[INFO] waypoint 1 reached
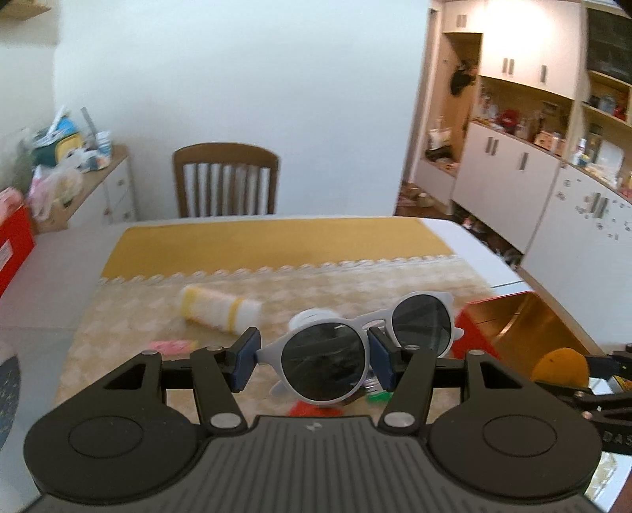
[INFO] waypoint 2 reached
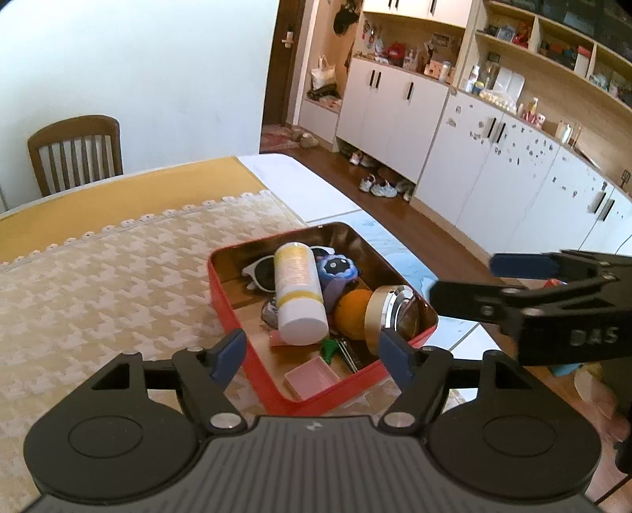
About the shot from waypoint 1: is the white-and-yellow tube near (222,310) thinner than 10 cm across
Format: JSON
{"estimate": true}

